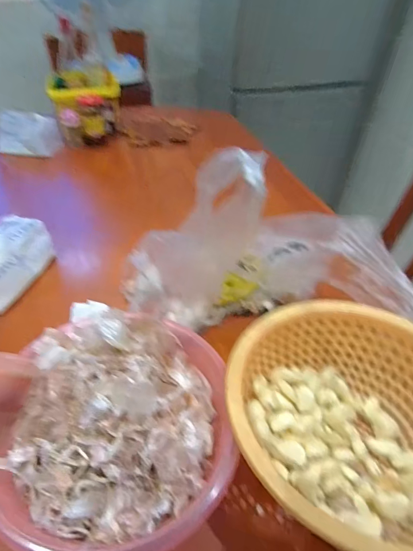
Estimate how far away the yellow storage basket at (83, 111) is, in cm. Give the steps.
Opposite edges: (90, 68), (89, 145)
Physical size ~ 21.7 cm
Size in the image = sqrt((90 - 89)**2 + (145 - 68)**2) = 77 px
Focal length ~ 350 px
Distance = focal length * physical size / size in the image = 350 * 21.7 / 77 = 98.6 cm
